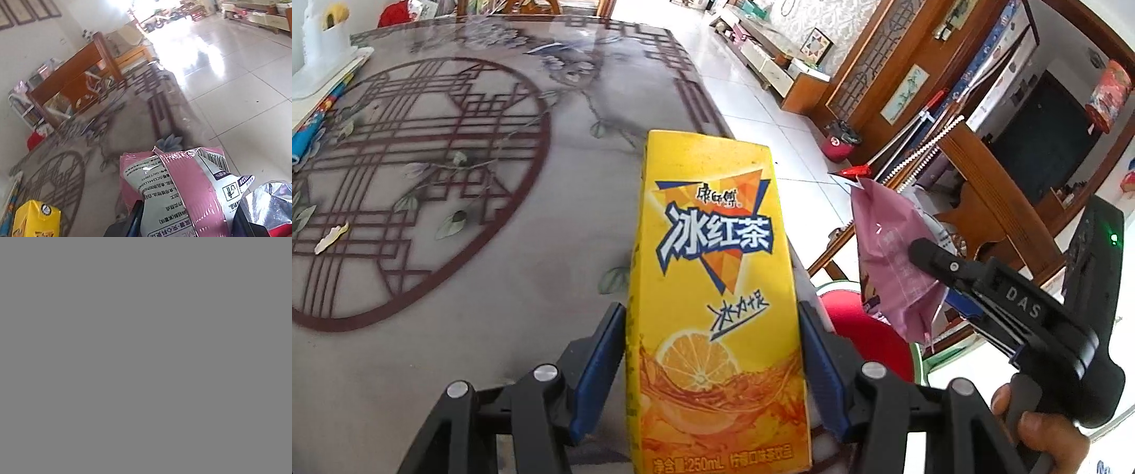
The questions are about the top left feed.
Operator: Between the surface at (267,121) and the surface at (262,52), which is further from where the shot was taken?
A) the surface at (262,52)
B) the surface at (267,121)
Robot: A
Operator: Measure how far the crumpled pink-and-white foil snack bag at (183,226) and the surface at (177,16) are from each other.
A) 2406cm
B) 880cm
C) 532cm
D) 1455cm
Robot: C
Operator: What's the camera depth reading for the surface at (210,99)?
A) 176cm
B) 371cm
C) 256cm
Robot: A
Operator: How far away from the viewer does the crumpled pink-and-white foil snack bag at (183,226) sit?
A) 8cm
B) 41cm
C) 24cm
D) 14cm
Robot: A
